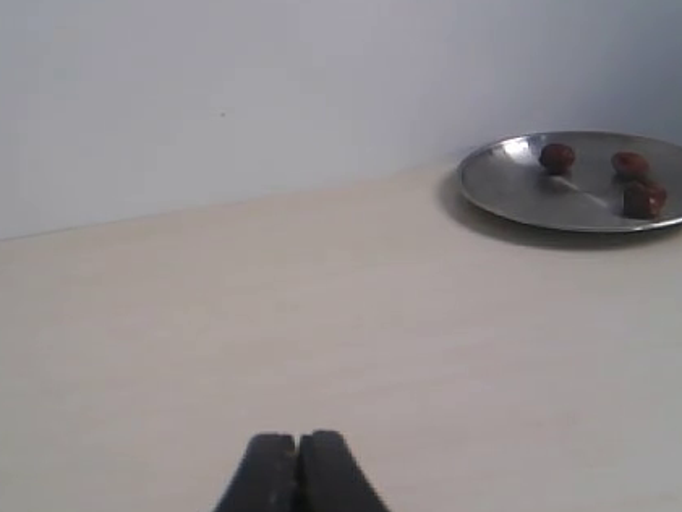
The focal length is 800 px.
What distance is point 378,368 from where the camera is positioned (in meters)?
0.47

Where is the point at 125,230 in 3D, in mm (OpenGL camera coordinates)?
(-180, 21, -657)

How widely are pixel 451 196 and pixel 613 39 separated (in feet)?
0.60

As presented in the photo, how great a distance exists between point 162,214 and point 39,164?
0.358 feet

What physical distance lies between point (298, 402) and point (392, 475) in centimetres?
7.7

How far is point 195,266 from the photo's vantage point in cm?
59.7

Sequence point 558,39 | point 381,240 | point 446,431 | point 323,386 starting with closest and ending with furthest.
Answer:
point 446,431, point 323,386, point 381,240, point 558,39

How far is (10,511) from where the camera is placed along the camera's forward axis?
38.1cm

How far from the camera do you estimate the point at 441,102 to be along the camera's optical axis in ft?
2.22

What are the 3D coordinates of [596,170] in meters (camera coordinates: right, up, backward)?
(0.199, 0.066, -0.645)

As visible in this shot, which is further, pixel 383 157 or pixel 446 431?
pixel 383 157

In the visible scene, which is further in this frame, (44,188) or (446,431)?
(44,188)

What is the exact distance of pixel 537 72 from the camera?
26.81 inches

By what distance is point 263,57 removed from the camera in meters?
0.62

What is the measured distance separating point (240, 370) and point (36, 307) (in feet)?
0.58

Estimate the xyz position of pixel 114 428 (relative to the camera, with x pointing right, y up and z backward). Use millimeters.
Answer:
(-125, -96, -434)

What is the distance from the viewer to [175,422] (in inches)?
17.16

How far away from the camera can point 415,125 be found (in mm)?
684

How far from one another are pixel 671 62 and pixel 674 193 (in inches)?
6.56

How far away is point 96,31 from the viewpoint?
585mm

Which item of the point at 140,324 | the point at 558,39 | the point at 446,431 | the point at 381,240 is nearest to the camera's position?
the point at 446,431

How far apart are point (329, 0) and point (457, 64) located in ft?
0.40

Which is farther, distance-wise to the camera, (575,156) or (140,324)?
(575,156)
